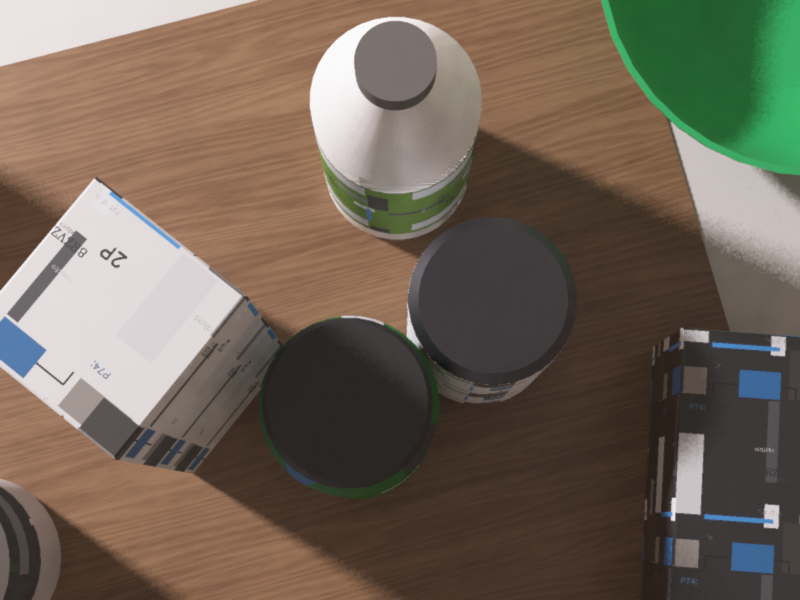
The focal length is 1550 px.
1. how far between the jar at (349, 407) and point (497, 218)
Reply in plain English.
Best guess: 0.097 m.
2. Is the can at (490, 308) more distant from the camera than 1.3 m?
No
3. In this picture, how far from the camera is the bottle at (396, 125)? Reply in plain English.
Close to 0.579 m.
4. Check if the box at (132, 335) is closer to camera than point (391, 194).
Yes
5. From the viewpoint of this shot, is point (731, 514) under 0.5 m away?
No
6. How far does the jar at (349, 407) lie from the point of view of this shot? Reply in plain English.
Approximately 0.576 m.
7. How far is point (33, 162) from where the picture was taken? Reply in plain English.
Point (33, 162) sits about 0.732 m away.
